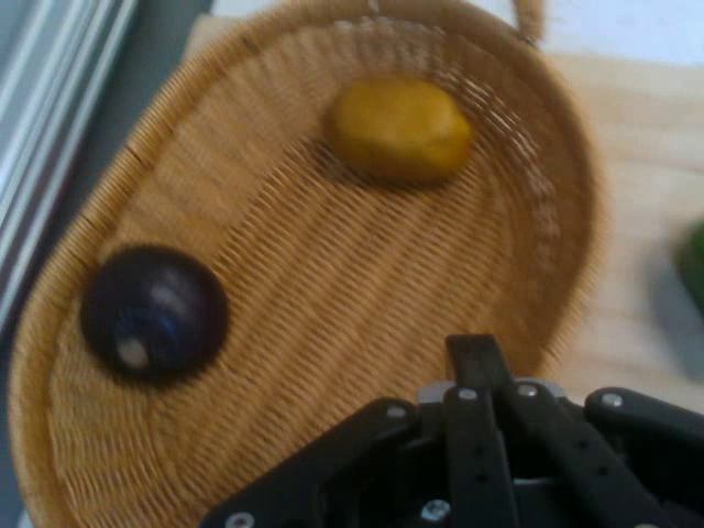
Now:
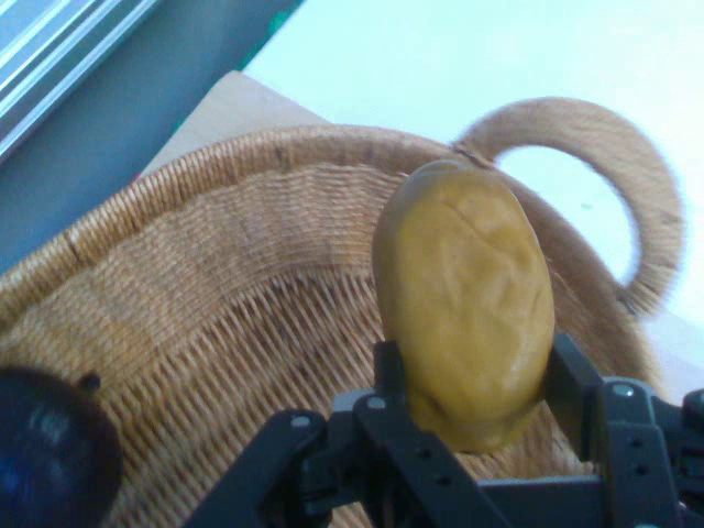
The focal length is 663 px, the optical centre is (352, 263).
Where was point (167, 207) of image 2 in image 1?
[187, 110]
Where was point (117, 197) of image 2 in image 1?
[150, 109]
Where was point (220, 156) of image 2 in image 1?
[207, 58]
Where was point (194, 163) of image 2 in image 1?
[191, 69]
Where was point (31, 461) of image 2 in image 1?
[162, 290]
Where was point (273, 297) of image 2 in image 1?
[291, 162]
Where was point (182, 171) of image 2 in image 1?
[185, 78]
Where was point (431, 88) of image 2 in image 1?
out of view
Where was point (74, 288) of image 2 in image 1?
[148, 192]
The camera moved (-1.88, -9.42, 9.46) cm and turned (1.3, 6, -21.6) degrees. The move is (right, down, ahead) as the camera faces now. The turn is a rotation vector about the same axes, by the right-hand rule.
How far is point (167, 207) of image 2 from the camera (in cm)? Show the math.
Same point in image 1: (187, 110)
Lens distortion: small
With the camera's turn undone = (187, 110) rotated by (-1.3, -6, 21.6) degrees = (182, 58)
Shift in y = 58 − 207 = -149 px
Pixels from centre = 58 − 263 = -205 px
Depth = (focal length × move down − pixels from centre × move ahead) ÷ shift = (663 × (-9.42) − (-205) × 9.46) ÷ (-149) = (-6245.46 − (-1939.3)) ÷ (-149) = -4306.16 ÷ (-149) = 28.9 cm
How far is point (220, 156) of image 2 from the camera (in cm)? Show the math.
Same point in image 1: (207, 58)
Lens distortion: small
With the camera's turn undone = (207, 58) rotated by (-1.3, -6, 21.6) degrees = (221, 17)
Shift in y = 17 − 156 = -139 px
Pixels from centre = 17 − 263 = -246 px
Depth = (focal length × move down − pixels from centre × move ahead) ÷ shift = (663 × (-9.42) − (-246) × 9.46) ÷ (-139) = (-6245.46 − (-2327.16)) ÷ (-139) = -3918.3 ÷ (-139) = 28.2 cm
